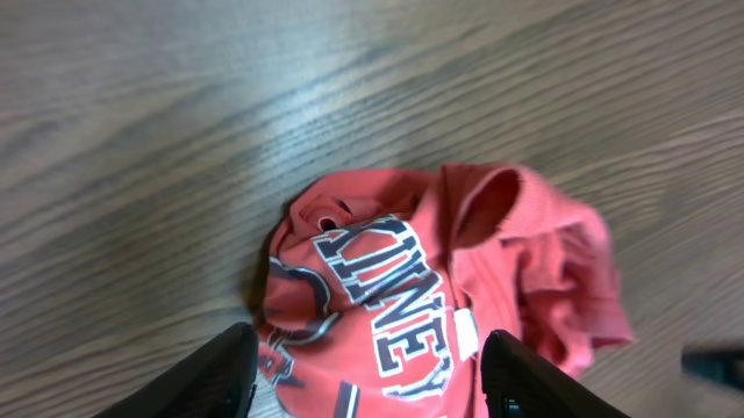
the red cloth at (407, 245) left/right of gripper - Right.
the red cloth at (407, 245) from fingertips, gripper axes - Right 1.8 cm, down 2.7 cm, forward 9.2 cm.
